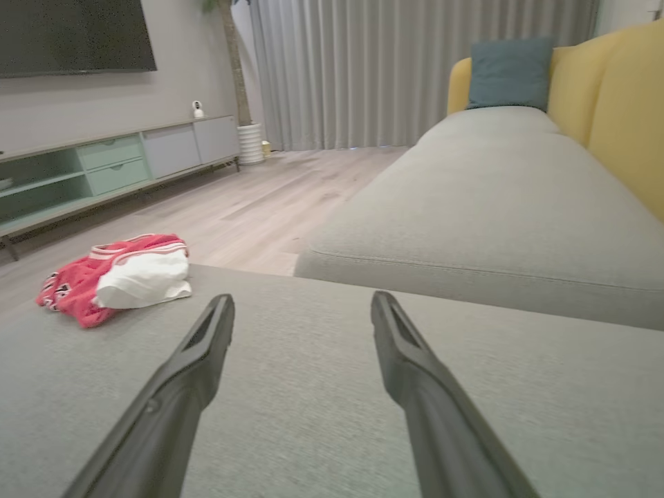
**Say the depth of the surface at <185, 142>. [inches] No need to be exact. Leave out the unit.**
101

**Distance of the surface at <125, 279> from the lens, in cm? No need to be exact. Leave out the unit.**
33

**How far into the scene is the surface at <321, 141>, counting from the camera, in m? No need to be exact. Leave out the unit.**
3.91

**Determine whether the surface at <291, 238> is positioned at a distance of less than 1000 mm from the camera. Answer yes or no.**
No

